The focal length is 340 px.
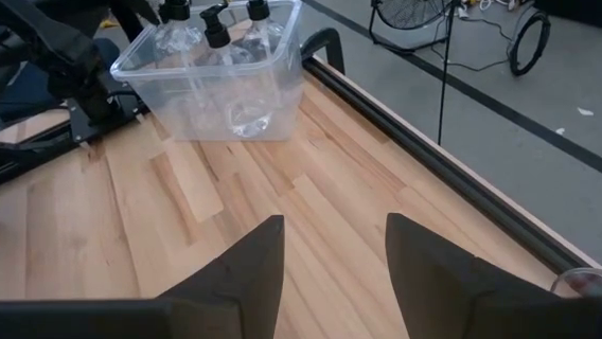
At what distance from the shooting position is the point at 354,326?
1.129ft

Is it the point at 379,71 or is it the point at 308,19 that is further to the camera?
the point at 308,19

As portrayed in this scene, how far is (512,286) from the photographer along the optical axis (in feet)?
0.201

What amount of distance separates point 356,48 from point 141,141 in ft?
6.137

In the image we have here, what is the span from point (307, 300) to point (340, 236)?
0.084m

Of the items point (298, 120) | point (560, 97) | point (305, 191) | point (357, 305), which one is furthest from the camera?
point (560, 97)

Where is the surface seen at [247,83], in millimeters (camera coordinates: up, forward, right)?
(116, 461, -71)

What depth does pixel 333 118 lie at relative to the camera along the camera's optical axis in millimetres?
552

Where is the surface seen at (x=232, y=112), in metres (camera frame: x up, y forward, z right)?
(0.085, 0.514, -0.102)

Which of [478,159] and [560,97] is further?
[560,97]

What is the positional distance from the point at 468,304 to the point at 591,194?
160.3 cm

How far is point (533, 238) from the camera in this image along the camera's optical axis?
355 mm

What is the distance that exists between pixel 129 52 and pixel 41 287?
13.31 inches

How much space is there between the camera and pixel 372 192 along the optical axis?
0.446 meters

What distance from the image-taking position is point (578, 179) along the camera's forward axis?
4.293 ft

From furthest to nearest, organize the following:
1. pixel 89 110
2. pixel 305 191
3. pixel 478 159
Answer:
pixel 478 159 > pixel 89 110 > pixel 305 191

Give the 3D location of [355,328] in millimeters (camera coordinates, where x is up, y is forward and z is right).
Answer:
(-160, 342, 55)

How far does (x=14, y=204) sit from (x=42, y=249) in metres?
0.138

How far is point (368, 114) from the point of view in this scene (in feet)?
1.740

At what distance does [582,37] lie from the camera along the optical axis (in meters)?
1.843

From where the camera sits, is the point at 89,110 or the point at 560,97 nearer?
the point at 89,110

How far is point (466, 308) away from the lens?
6.3cm
